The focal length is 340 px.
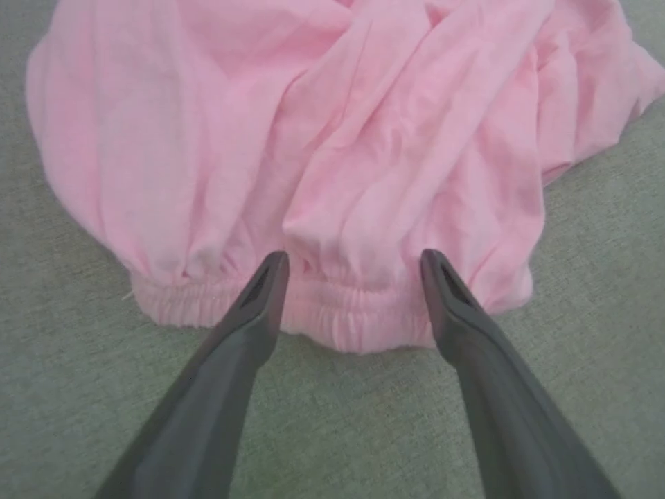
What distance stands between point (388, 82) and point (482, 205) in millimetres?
63

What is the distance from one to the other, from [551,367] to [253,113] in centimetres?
16.4

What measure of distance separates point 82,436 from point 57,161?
0.311 feet

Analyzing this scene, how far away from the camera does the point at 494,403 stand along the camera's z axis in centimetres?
6.9

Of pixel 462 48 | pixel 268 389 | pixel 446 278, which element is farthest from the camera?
pixel 462 48

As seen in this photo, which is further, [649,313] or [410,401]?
[649,313]

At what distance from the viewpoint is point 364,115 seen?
13.3 cm

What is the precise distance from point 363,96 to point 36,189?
140 mm

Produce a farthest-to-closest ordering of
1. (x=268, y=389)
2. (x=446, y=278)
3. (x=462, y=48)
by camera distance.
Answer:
(x=462, y=48)
(x=268, y=389)
(x=446, y=278)

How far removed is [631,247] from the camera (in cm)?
17.3

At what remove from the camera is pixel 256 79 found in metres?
0.138

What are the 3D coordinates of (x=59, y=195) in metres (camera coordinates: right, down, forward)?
(-0.095, -0.019, 0.118)

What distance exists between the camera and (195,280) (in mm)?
120

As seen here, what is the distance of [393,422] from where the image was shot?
0.128 metres

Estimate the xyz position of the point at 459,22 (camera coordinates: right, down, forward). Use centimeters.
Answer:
(5.9, -10.5, 15.0)

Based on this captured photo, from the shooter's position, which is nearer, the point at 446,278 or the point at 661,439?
the point at 446,278

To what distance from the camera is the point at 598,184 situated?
0.183m

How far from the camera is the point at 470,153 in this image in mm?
137

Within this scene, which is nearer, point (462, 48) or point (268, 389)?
point (268, 389)

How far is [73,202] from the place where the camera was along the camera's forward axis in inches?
4.62

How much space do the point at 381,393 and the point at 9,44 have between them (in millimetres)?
252

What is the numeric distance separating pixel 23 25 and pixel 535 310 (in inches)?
11.88

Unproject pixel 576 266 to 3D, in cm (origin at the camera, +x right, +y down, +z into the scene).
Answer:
(12.0, 0.8, 16.3)
